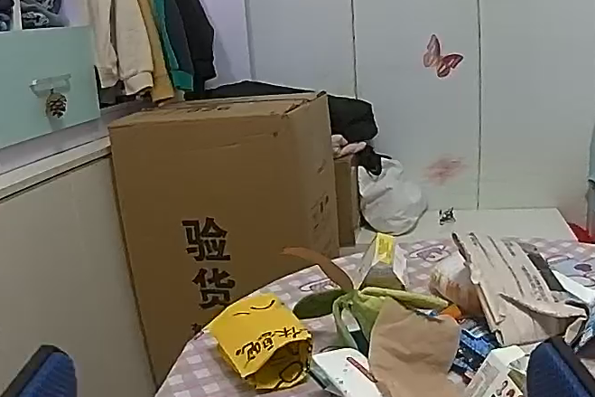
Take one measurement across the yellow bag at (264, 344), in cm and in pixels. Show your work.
True size ≈ 6.4 cm
Edges: (234, 371), (296, 317)
Size in the image = √((296 - 234)² + (371 - 317)²) = 82 px
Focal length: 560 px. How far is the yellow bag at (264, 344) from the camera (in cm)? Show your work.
Depth = focal length · true size / size in the image = 560 · 6.4 / 82 = 43.7 cm
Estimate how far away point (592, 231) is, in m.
1.592
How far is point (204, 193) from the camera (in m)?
1.177
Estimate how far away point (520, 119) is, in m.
1.660
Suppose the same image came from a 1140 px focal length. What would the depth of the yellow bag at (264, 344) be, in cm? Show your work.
Depth = focal length · true size / size in the image = 1140 · 6.4 / 82 = 89.0 cm
